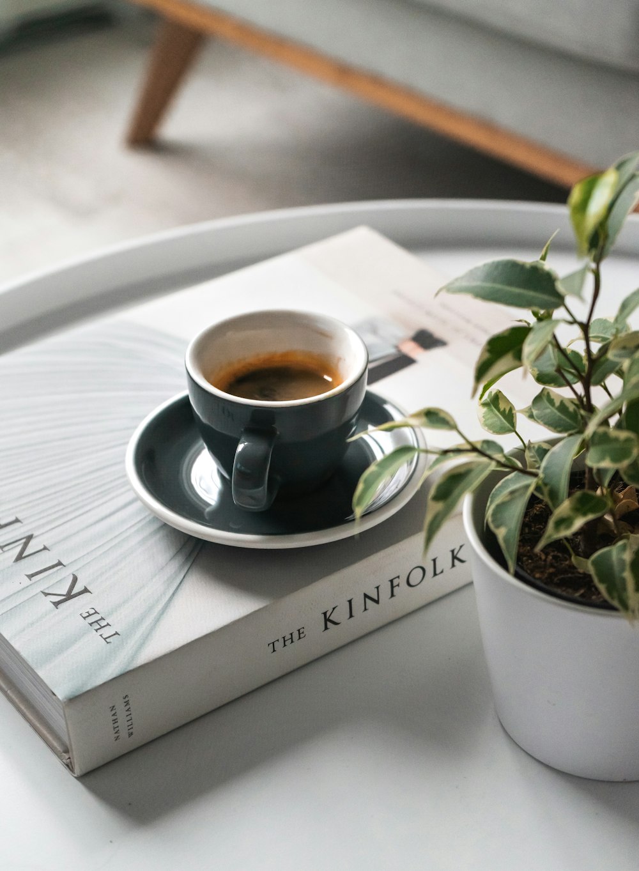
which nearer the white rim of cup located at (282, 402) vs the surface at (624, 179) ... the surface at (624, 179)
the black ceramic saucer depth from viewpoint ... 54 centimeters
range the white rim of cup located at (282, 402) to the black ceramic saucer located at (288, 520) ... 5 centimeters
